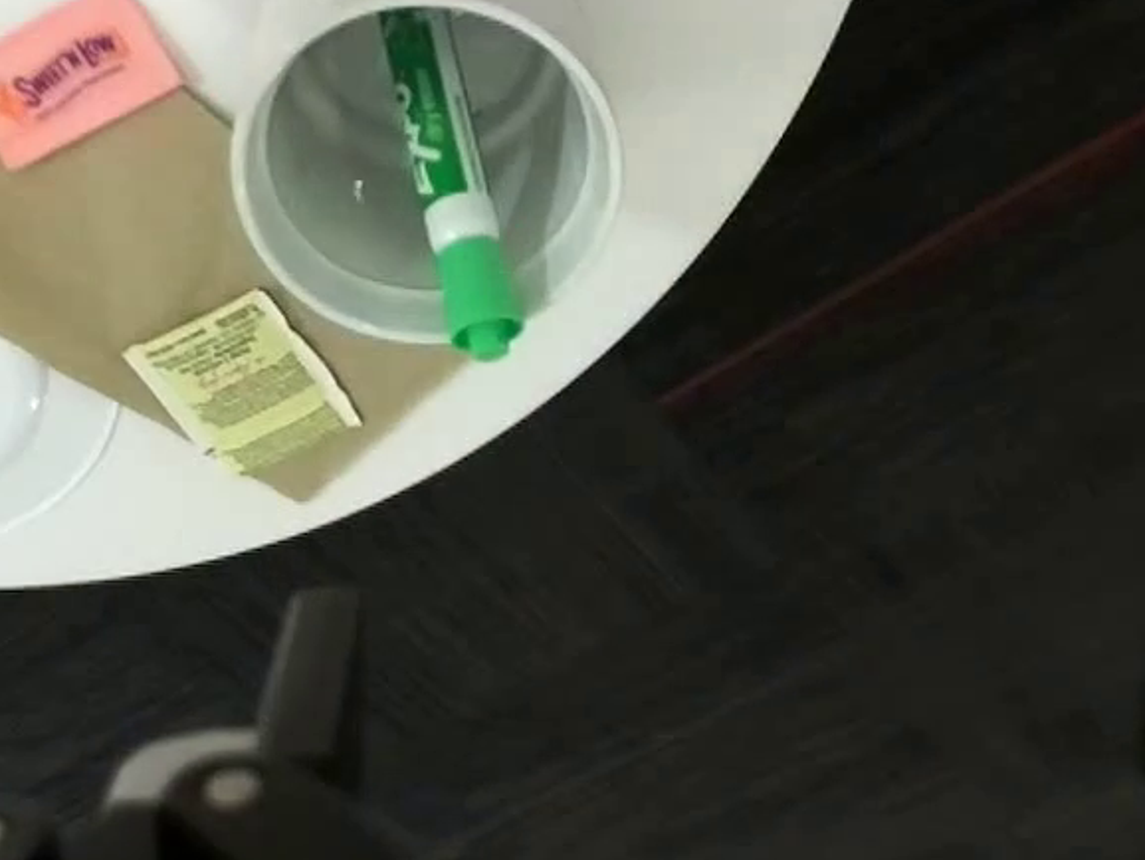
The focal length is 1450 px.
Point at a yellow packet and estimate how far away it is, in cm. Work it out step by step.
Position in the image: (242, 385)
Edges: (175, 418), (315, 352)
Apparent size = sqrt((315 - 175)^2 + (418 - 352)^2) = 155 px
Actual size ≈ 5.4 cm
Distance from the camera = focal length * actual size / apparent size = 1450 * 5.4 / 155 = 50.5 cm
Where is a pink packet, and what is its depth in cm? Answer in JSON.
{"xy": [76, 68], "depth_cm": 42.1}
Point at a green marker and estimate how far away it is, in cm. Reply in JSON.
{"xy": [480, 300], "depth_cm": 34.1}
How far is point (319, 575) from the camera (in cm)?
152.5
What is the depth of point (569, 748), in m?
1.73
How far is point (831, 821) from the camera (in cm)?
184.6
